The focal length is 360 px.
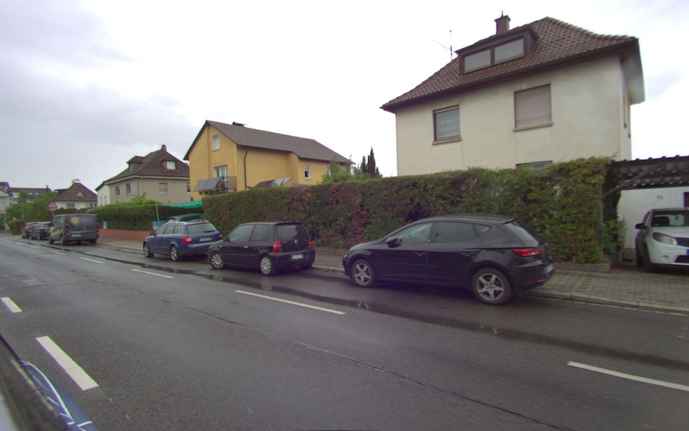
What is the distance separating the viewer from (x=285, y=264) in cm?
940

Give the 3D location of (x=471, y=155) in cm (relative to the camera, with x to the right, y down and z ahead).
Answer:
(570, -244, 1539)

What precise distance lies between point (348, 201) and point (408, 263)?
5731 millimetres

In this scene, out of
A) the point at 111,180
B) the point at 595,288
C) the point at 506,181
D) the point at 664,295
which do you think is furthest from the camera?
the point at 111,180

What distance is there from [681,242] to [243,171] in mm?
26668

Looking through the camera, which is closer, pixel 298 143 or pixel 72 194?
pixel 298 143

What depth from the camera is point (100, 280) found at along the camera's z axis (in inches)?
370

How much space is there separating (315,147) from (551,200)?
3096 cm

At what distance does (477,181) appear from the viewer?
9.61m

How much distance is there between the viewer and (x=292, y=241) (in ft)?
31.4

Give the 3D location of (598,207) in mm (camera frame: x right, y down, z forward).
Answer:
(5494, -140, 7598)

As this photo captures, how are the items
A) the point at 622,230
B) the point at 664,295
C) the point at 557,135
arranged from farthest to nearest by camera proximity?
the point at 557,135 → the point at 622,230 → the point at 664,295

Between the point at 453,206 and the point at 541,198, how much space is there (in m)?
2.12

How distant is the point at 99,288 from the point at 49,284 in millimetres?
1848

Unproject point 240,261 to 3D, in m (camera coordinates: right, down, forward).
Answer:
(-2.72, 1.27, 9.92)

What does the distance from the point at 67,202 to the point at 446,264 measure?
8351 centimetres

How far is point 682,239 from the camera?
23.5 ft

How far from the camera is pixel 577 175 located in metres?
7.81

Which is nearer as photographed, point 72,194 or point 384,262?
point 384,262

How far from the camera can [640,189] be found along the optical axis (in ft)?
39.4

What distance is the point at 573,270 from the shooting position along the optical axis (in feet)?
26.1

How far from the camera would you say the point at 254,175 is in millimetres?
29921

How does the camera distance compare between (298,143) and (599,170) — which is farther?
(298,143)
